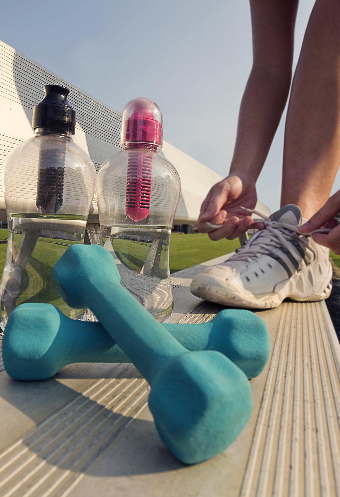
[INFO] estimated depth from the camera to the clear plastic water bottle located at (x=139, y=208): 43 cm.
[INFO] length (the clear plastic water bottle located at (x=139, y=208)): 23 cm.
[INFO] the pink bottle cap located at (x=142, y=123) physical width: 4 cm.
